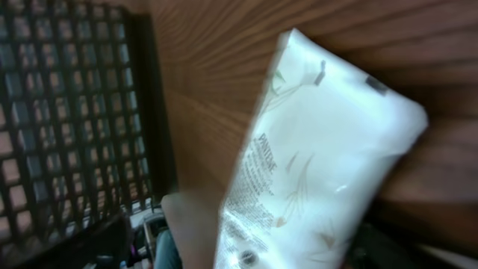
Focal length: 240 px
Could you estimate how far the package located at 336,127 is from the fingertips of the gripper?
(A) 102 mm (B) 52 mm
Answer: (B) 52 mm
